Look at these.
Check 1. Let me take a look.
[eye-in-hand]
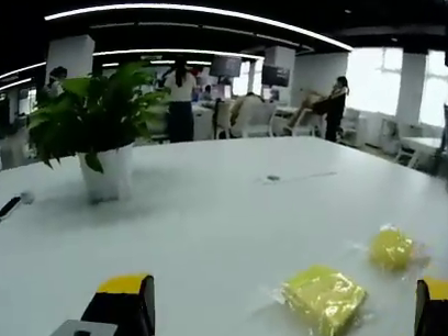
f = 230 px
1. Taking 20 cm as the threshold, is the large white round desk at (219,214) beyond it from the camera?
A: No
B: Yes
B
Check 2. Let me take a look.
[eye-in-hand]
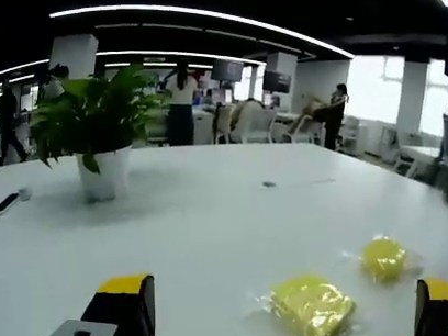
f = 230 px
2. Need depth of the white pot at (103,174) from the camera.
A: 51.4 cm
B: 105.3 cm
A
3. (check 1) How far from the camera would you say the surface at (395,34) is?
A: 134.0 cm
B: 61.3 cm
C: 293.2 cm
C
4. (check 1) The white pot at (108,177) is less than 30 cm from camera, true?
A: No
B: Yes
A
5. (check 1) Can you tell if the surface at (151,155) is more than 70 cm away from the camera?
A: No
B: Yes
B
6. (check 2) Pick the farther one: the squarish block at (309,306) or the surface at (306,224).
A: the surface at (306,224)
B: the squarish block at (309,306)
A
